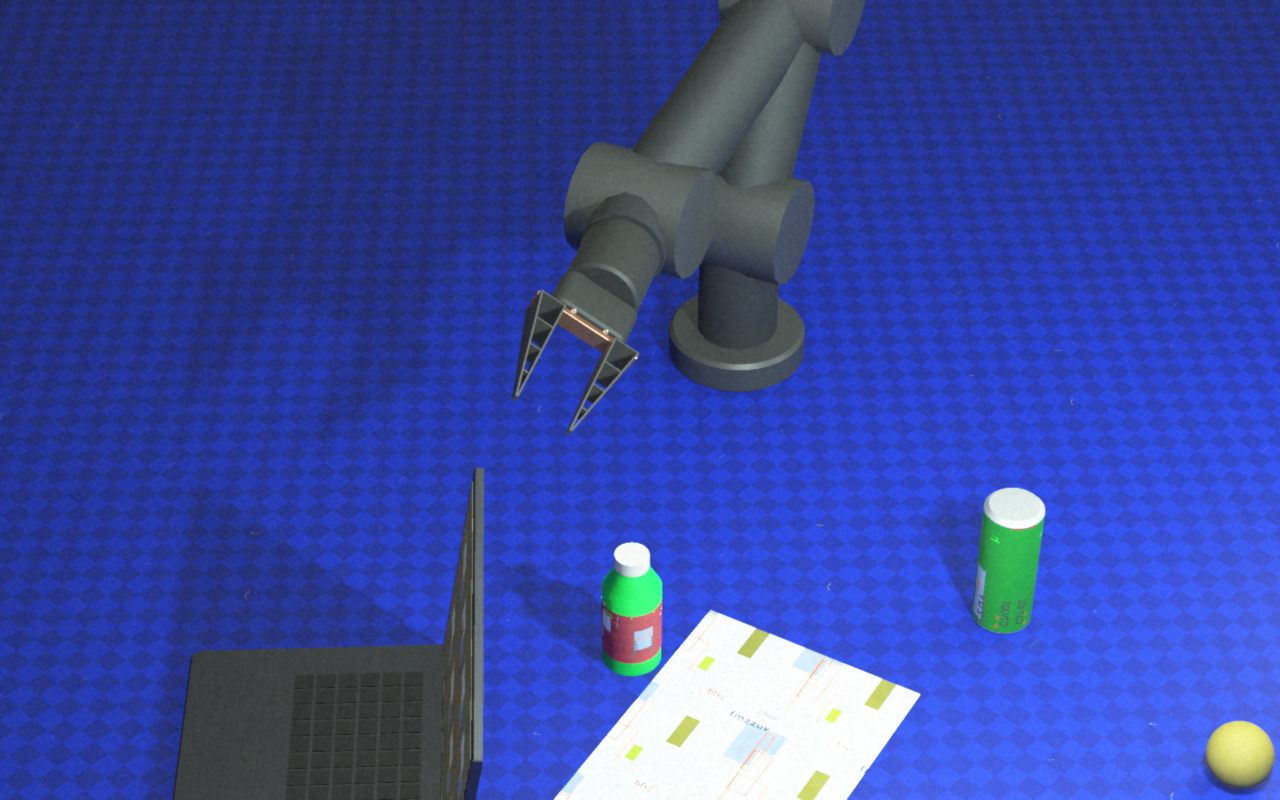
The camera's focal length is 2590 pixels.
depth of the can located at column 1008, row 560
(Unit: m)

It's 2.27 m away.

Can you tell me whether the ball located at column 1240, row 755 or pixel column 21, row 89 is closer to the camera?

The ball located at column 1240, row 755 is closer.

Depth of the bottle located at column 631, row 613 from the viewer? (Unit: m)

I'd say 2.23 m.

Can you tell if pixel column 771, row 752 is more than 1.1 m away from the camera?

yes

